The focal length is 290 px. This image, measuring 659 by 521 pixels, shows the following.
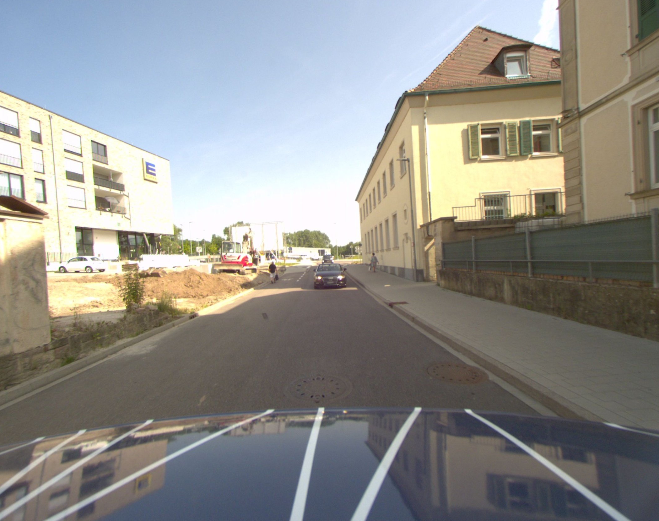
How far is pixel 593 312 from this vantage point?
4974 millimetres

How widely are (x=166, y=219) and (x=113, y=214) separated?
870 centimetres

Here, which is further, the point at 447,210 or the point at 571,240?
the point at 447,210

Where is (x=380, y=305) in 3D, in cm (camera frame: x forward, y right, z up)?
(1022, 180, -161)

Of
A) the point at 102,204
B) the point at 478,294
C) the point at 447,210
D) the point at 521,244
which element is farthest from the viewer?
the point at 102,204

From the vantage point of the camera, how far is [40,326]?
4.47 metres

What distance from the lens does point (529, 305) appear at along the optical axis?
654 centimetres

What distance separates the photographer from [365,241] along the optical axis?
34.4m

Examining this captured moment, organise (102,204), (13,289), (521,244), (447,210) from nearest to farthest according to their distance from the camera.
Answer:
(13,289) → (521,244) → (447,210) → (102,204)

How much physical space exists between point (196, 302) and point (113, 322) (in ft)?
19.2

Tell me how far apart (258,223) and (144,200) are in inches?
809

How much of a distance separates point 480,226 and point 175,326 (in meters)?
11.5

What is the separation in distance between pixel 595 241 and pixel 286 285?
16075 mm

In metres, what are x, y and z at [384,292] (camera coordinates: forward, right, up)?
(12.87, 2.43, -1.46)

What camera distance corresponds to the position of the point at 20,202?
2698cm

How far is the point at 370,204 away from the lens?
2936 cm

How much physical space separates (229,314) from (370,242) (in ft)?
71.8

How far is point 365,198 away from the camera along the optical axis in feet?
106

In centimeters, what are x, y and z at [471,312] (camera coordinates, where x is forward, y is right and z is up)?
(734, 357, -132)

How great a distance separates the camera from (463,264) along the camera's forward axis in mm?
10103

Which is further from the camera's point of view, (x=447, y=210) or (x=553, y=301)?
(x=447, y=210)

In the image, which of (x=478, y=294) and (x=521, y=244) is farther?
(x=478, y=294)

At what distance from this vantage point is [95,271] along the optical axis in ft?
81.4
